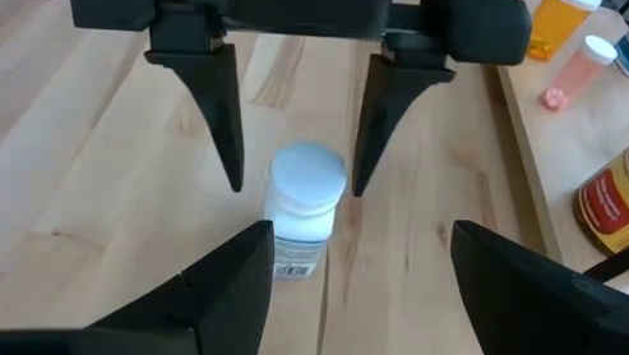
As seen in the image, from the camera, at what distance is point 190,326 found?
0.193 ft

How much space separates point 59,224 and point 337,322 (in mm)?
175

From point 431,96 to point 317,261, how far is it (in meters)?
0.226

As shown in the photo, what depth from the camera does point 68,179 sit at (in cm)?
27.2

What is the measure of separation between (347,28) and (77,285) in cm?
20.8

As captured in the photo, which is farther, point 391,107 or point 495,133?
point 495,133

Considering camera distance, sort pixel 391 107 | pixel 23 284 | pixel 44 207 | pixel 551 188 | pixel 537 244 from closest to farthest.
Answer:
pixel 391 107 < pixel 23 284 < pixel 44 207 < pixel 551 188 < pixel 537 244

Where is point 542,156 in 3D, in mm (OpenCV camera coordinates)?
(175, -16, 309)

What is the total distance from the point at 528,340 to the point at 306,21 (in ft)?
0.314

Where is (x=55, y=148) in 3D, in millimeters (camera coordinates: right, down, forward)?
(-171, -19, 283)

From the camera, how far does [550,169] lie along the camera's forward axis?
302 millimetres

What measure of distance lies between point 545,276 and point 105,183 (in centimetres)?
26.9

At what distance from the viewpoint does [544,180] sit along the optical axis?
0.294 m

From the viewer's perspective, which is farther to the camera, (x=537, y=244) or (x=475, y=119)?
(x=475, y=119)

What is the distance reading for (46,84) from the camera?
1.029 feet

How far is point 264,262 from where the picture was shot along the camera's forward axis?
93mm

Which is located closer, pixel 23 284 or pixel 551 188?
pixel 23 284

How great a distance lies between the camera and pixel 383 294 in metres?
0.267

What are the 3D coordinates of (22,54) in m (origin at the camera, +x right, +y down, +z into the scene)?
(-0.223, -0.094, 0.327)

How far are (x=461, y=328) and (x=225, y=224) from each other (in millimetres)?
166

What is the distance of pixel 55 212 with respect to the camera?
0.258 meters

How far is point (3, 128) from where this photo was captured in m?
0.284

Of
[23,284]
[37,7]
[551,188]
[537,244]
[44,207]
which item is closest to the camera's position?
[23,284]
